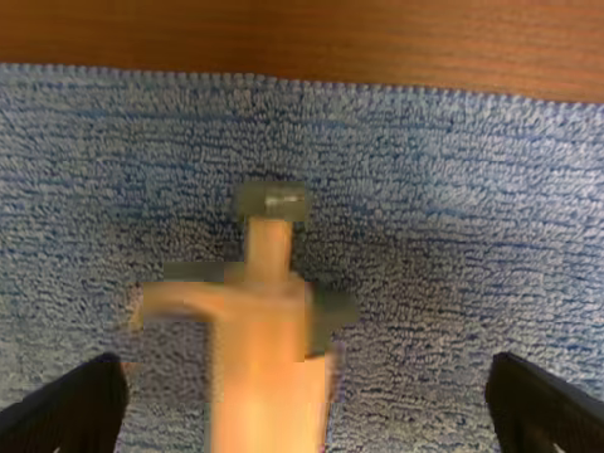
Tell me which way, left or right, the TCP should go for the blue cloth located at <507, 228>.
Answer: right
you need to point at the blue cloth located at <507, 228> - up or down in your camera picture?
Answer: up
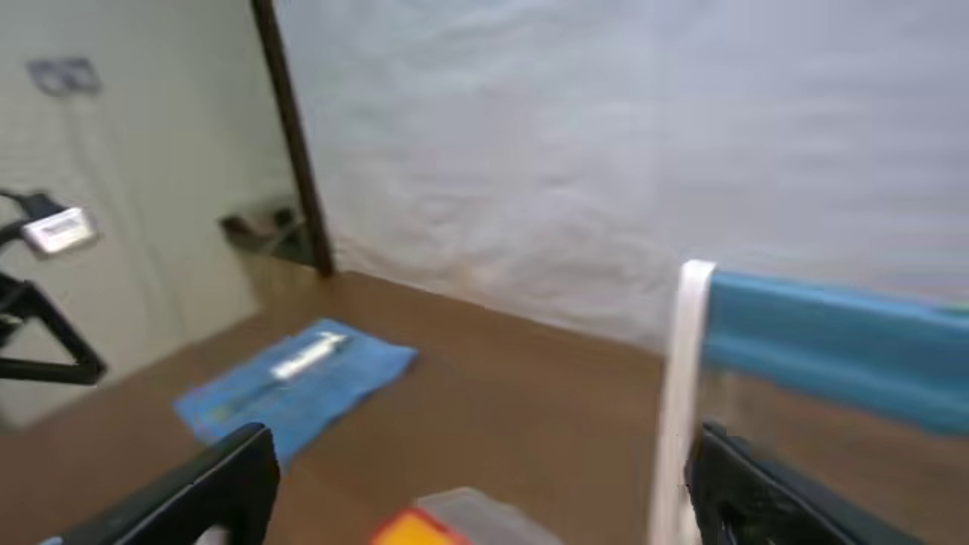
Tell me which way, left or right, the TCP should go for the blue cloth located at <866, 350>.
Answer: right
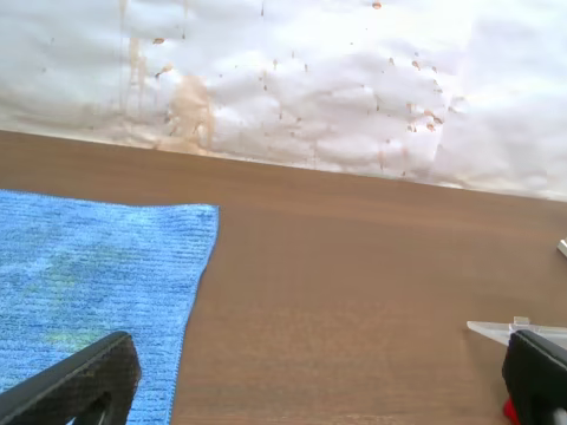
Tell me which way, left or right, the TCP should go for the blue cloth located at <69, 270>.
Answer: left
